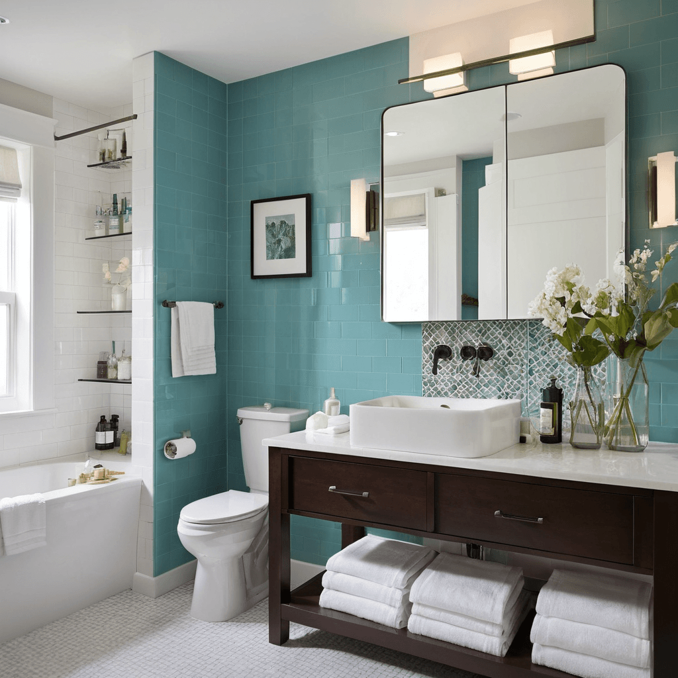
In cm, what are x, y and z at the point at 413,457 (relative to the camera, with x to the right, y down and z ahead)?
(26, 42, 213)

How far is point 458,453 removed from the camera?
2.07 meters

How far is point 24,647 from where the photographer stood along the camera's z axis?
248 cm

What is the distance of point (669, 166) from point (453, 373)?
118cm

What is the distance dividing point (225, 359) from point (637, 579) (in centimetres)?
228

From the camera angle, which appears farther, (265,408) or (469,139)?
(265,408)

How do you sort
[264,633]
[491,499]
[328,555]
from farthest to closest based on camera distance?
[328,555]
[264,633]
[491,499]

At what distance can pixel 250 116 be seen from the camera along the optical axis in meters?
3.36

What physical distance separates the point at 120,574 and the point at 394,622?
5.07 ft

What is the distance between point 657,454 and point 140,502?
7.80 feet

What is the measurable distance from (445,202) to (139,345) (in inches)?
65.9

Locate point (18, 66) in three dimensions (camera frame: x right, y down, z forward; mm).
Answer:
(-1680, -1427, 3145)

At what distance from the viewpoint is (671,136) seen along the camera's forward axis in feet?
7.42

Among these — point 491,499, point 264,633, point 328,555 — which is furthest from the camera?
point 328,555

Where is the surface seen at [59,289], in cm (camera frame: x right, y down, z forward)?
(-167, -30, 358)

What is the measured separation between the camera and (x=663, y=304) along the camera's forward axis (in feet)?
6.70

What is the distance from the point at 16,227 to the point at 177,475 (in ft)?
5.60

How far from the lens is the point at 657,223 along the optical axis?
7.42ft

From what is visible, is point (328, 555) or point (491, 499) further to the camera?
point (328, 555)

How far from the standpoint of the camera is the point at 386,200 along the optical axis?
2.83m

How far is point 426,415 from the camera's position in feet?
6.95

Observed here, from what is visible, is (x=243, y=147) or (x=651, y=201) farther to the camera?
(x=243, y=147)

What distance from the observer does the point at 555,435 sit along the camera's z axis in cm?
229
